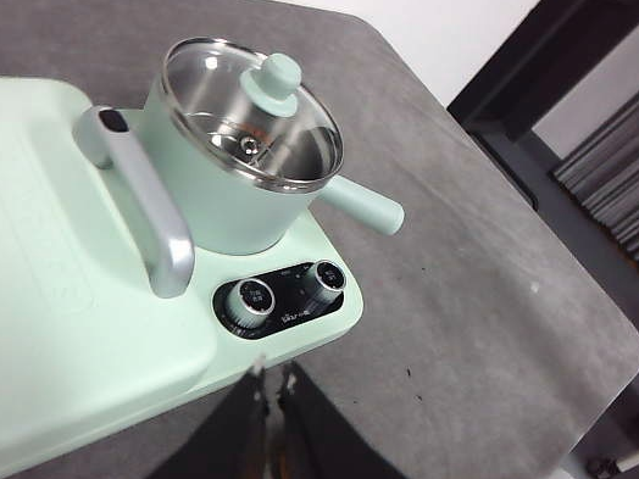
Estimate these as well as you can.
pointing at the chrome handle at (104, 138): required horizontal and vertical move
11.2 cm to the left; 1.2 cm up

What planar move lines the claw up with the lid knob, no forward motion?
0.5 cm to the left; 4.2 cm up

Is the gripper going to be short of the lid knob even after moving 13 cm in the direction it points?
yes

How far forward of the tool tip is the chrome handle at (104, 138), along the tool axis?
25.7 cm

